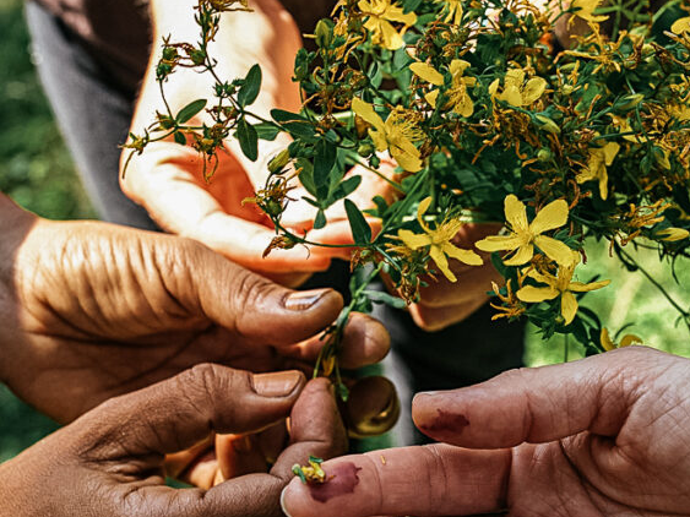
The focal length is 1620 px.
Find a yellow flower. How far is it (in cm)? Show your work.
Position in the image: (531, 234)
Edge pixels: (478, 239), (576, 252)
Apparent size = √((576 − 478)² + (252 − 239)²) = 99 px
True size ≈ 2.9 cm
Depth = focal length × true size / apparent size = 1620 × 2.9 / 99 = 47.5 cm
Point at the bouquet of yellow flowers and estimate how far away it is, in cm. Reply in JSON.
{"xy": [555, 123], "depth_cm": 48.3}
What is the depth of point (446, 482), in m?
0.54
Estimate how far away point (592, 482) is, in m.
0.55
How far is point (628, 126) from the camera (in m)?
0.50
